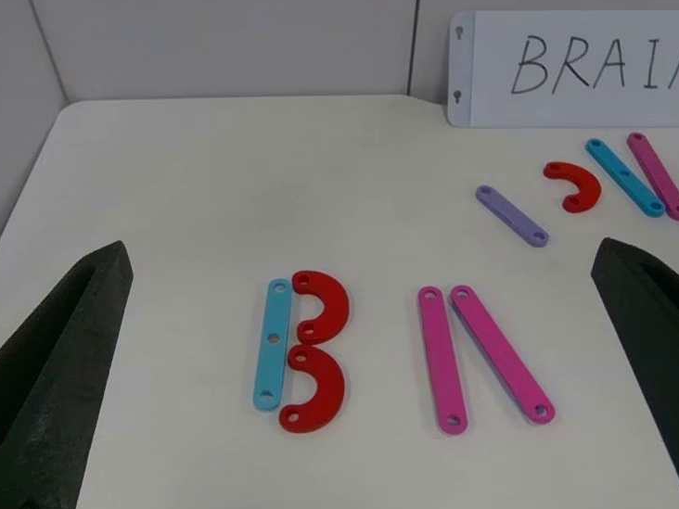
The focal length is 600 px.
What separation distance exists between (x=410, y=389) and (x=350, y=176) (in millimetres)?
245

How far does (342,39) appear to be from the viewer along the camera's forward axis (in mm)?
659

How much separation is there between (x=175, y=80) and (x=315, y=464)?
48.1 cm

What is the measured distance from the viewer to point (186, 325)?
0.473 meters

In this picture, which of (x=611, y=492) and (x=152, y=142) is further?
(x=152, y=142)

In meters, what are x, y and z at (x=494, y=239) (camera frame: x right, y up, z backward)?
(0.138, 0.013, -0.536)

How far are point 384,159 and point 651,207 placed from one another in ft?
0.835

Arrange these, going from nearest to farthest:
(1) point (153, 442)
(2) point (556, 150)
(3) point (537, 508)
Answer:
(3) point (537, 508), (1) point (153, 442), (2) point (556, 150)

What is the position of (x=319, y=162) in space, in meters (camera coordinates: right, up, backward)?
(-0.021, 0.093, -0.616)

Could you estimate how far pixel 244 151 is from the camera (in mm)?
630

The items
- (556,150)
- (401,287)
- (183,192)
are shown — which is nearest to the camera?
(401,287)

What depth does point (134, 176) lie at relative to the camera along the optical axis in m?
0.604

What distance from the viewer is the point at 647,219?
55.2cm

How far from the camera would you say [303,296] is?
1.615 feet

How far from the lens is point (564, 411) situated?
419 mm

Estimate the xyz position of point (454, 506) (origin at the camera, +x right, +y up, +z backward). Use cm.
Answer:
(7.3, -16.0, -37.4)

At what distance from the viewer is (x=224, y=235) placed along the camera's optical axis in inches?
21.40

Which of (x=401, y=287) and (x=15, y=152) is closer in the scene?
(x=401, y=287)

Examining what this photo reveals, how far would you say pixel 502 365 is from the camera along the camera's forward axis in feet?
1.424

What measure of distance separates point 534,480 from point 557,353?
4.13 inches

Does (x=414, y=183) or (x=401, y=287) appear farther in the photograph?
(x=414, y=183)

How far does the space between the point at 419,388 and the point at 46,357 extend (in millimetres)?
369

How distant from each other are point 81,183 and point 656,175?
56.8 centimetres
